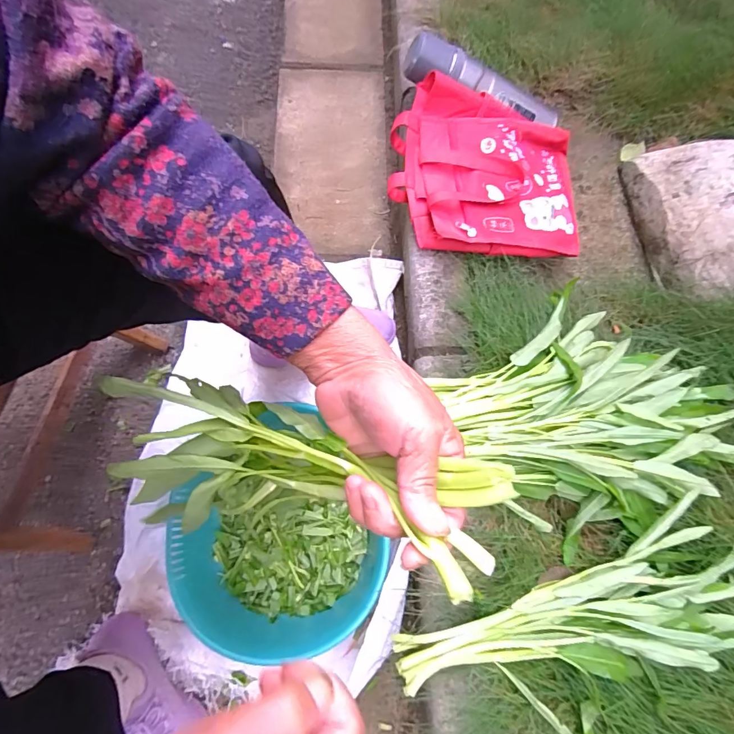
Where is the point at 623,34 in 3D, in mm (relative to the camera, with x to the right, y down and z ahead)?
(478, -620, 777)

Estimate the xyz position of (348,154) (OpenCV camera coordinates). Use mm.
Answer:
(-40, -448, 883)

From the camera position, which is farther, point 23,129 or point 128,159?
point 128,159

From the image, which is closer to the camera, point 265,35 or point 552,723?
point 552,723

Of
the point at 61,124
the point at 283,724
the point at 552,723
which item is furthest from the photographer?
the point at 552,723

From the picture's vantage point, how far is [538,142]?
0.695 metres

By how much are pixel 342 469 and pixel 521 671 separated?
0.407 meters

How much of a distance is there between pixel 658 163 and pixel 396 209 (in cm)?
46.5

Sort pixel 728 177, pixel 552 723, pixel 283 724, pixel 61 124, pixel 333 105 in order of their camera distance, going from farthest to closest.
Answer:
pixel 333 105
pixel 728 177
pixel 552 723
pixel 61 124
pixel 283 724

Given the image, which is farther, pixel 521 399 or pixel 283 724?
pixel 521 399

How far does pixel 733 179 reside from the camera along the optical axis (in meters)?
0.673

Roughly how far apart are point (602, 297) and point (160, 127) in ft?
2.297

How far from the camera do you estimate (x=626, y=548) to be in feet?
1.766

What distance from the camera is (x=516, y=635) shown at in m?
0.474

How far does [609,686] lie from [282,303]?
597 mm

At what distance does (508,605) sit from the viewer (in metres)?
0.477

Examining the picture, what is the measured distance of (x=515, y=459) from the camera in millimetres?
514

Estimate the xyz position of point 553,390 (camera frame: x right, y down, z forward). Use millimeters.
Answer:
(245, 31, 550)

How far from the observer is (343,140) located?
0.895 meters

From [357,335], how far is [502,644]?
0.428 meters

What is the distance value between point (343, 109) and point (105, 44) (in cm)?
83.8

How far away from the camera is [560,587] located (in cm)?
49.2

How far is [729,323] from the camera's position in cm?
60.1
